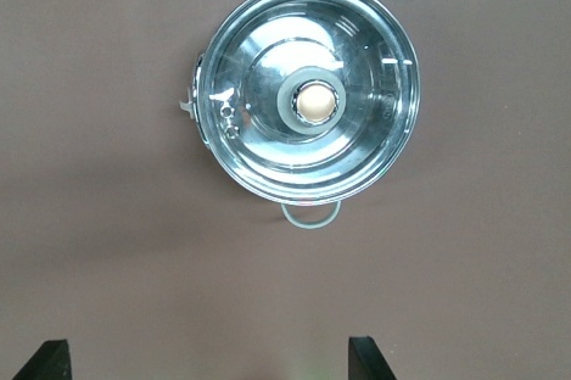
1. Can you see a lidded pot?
yes
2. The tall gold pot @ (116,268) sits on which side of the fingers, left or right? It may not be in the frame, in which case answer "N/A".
N/A
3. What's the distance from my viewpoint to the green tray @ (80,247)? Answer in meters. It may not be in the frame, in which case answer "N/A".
N/A
